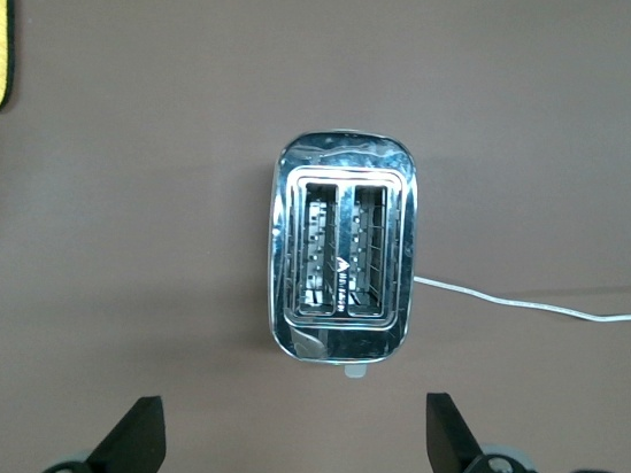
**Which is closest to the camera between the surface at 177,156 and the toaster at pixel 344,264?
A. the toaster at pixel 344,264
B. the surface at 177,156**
A. the toaster at pixel 344,264

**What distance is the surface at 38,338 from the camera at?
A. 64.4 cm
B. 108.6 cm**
A. 64.4 cm

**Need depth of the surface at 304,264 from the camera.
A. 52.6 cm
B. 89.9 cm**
A. 52.6 cm

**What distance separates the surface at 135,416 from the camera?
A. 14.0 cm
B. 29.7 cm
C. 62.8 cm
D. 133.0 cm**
A. 14.0 cm

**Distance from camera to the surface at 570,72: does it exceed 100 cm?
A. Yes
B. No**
B. No

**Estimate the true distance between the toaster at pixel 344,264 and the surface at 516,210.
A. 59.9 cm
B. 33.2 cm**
B. 33.2 cm

